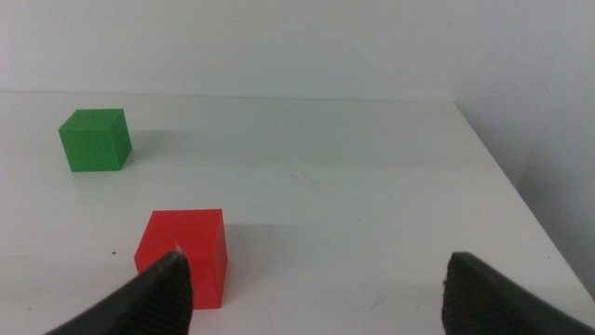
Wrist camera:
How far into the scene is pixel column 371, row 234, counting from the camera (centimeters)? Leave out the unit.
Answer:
37.1
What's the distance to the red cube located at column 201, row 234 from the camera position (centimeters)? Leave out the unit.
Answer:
28.6
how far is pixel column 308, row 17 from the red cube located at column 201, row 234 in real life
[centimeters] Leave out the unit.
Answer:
39.6
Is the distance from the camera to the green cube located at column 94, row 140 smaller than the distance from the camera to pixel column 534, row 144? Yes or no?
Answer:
yes
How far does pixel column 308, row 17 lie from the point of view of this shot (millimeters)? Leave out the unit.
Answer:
580
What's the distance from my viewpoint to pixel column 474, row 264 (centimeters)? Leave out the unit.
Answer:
10.7
